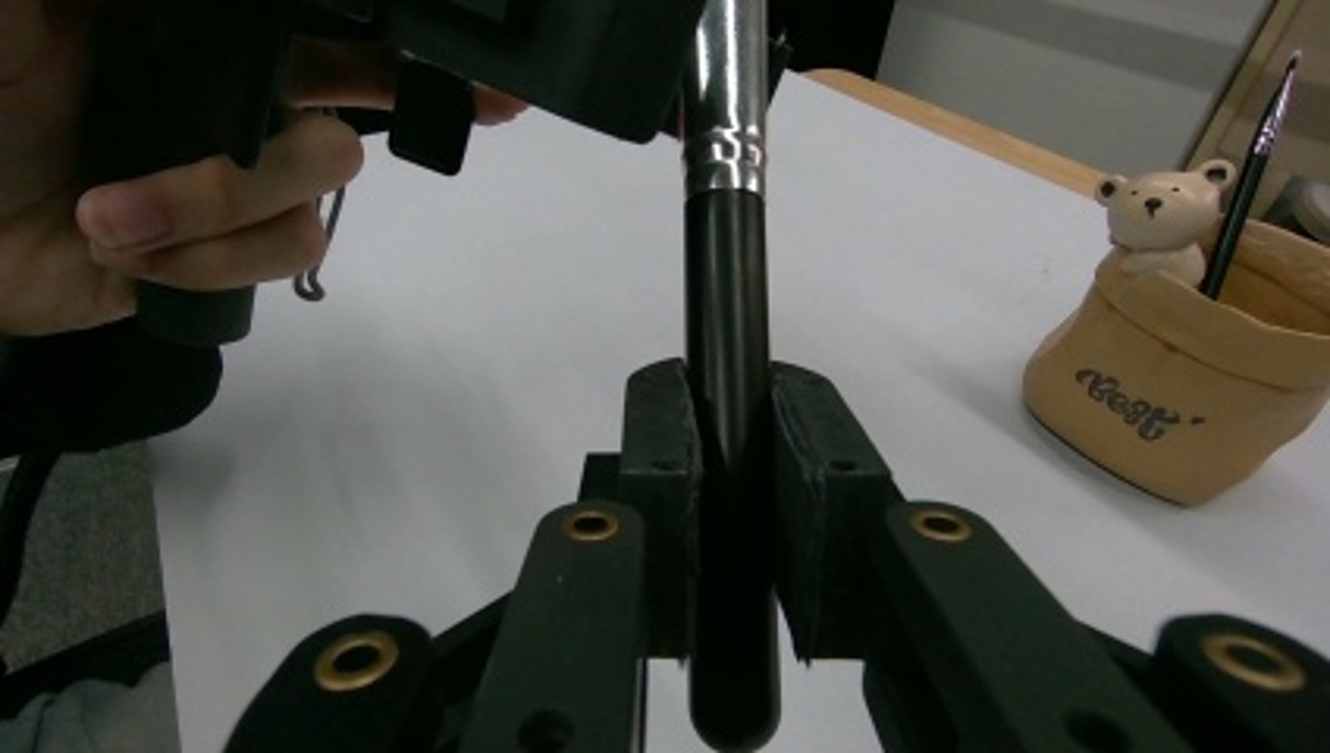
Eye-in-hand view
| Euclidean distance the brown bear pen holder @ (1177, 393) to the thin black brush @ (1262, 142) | 0.097 m |
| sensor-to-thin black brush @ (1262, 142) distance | 0.234 m |
